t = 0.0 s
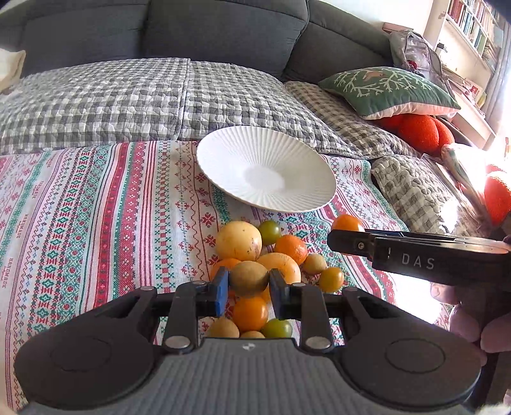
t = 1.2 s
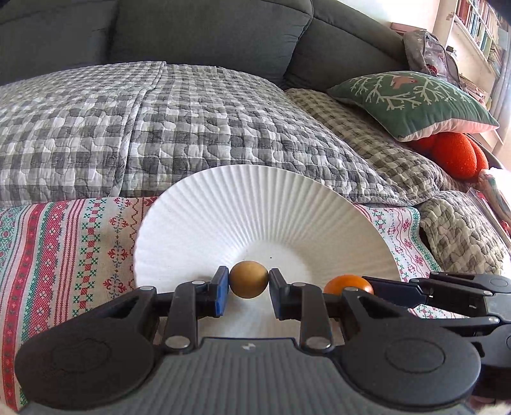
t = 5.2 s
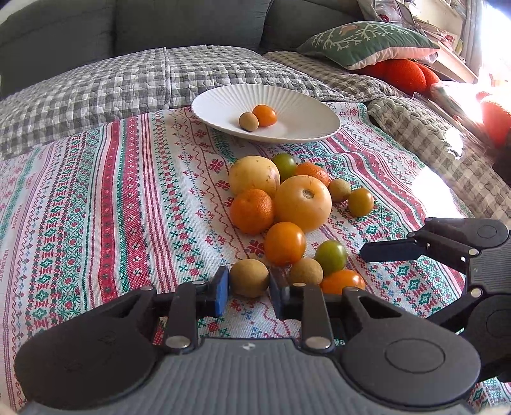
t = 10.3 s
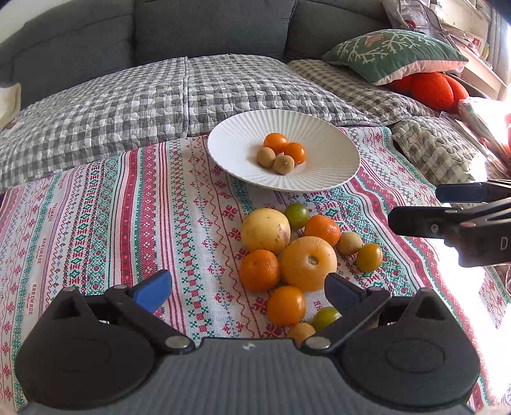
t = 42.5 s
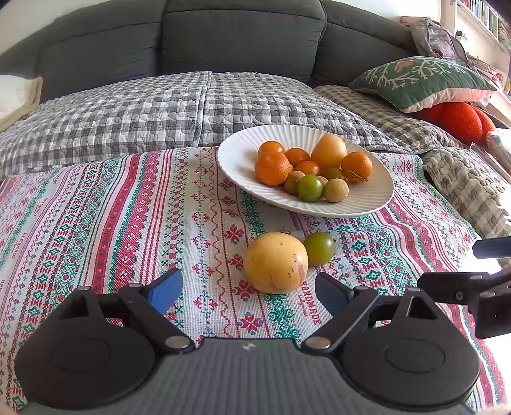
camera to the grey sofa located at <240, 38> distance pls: 0.634 m.
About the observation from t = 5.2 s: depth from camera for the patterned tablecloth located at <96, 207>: 0.201 m.
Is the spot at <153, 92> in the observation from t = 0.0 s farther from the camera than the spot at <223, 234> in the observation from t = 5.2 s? Yes.
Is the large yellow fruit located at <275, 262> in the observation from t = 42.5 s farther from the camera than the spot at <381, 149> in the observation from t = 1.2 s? No.
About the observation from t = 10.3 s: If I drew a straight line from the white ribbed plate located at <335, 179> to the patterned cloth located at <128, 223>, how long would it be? 0.251 m.
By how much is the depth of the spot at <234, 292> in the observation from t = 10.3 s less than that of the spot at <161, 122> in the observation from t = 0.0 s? 0.156 m.
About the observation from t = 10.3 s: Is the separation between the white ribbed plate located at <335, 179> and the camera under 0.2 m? No.
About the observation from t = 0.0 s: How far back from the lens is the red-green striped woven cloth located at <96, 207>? 0.251 m.
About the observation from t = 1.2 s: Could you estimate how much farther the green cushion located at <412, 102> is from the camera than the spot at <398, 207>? 0.063 m.
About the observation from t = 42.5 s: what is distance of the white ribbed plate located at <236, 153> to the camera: 0.278 m.
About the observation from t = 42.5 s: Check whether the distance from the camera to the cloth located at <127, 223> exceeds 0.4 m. No.
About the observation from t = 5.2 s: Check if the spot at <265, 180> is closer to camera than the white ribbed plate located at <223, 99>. Yes.
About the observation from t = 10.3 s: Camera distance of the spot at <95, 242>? 0.236 m.
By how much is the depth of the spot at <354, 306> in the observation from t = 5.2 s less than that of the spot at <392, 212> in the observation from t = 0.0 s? 0.312 m.
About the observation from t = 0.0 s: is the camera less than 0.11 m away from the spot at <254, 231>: No.
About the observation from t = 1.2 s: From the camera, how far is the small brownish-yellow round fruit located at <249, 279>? 0.139 m.
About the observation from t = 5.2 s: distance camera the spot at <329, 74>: 0.512 m.
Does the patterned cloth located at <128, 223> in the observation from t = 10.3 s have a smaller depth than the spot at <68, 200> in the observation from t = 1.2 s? No.
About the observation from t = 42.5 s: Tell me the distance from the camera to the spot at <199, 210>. 0.230 m.
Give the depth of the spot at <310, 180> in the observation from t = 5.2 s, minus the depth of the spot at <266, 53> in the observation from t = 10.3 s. -0.511 m.
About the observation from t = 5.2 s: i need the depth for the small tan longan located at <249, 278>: 0.146 m.
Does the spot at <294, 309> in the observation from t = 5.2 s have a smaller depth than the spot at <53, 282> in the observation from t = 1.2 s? Yes.
